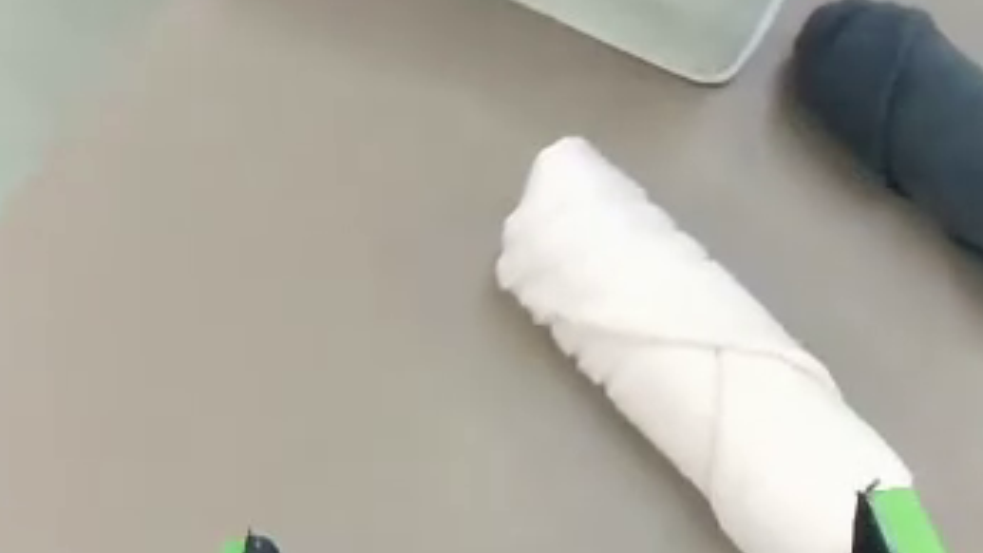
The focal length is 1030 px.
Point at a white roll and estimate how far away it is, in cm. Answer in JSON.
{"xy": [688, 354], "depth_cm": 42.7}
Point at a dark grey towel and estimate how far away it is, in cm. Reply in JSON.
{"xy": [924, 118], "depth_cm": 45.6}
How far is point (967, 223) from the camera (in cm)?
46.4
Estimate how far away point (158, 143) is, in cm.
54.6
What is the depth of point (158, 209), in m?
0.536
